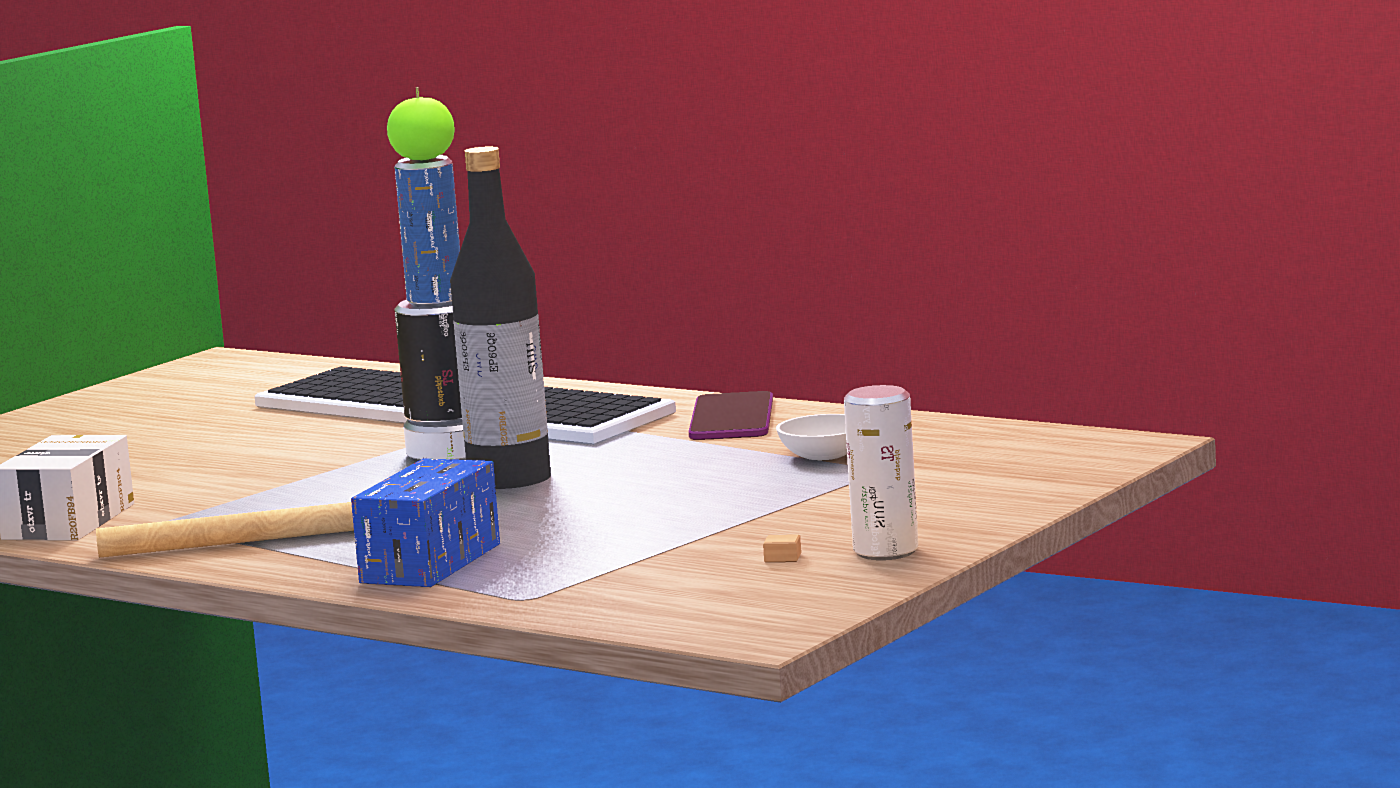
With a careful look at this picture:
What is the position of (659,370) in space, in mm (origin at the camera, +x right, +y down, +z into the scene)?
(-69, -40, 5659)

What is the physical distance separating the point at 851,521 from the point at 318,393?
2.699 ft

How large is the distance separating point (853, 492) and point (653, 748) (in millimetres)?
2034

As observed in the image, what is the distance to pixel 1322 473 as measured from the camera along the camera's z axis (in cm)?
505.0

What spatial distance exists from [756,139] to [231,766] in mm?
1996

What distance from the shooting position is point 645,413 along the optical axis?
10.403 ft

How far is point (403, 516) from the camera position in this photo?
2678 millimetres

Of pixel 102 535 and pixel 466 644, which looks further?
pixel 102 535

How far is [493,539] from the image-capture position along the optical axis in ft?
9.134

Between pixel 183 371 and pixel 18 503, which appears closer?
pixel 18 503

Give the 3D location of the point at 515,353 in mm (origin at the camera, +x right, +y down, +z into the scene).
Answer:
(-164, -36, 2952)

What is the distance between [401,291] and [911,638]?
4.353 ft

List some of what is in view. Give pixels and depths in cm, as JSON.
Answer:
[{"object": "box", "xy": [64, 487], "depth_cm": 289.9}, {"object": "bowl", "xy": [815, 436], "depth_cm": 296.8}]

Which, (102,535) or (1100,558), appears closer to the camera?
(102,535)

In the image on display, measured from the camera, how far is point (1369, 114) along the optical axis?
4.878 m

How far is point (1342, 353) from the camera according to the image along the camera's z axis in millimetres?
4988

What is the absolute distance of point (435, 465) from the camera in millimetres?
2778

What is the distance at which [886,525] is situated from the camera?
2.663 meters
